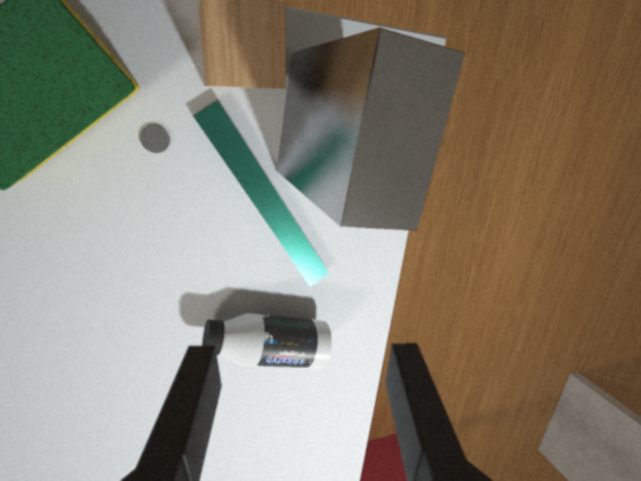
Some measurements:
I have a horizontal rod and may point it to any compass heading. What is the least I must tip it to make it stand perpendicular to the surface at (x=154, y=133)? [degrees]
~90 degrees.
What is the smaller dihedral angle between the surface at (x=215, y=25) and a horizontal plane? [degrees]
~0 degrees.
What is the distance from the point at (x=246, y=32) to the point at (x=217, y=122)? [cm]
~7.1 cm.
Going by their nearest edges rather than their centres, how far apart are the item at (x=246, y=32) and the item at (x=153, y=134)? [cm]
~4.3 cm.
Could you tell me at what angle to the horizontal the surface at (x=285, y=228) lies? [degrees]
~0 degrees.
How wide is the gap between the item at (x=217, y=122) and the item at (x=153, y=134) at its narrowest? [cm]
~2.2 cm.
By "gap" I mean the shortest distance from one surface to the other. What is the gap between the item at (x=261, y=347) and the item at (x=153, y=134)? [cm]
~14.5 cm.
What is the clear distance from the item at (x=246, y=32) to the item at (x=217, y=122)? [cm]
~0.9 cm.
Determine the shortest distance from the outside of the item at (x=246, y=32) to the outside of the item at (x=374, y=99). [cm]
~1.3 cm.
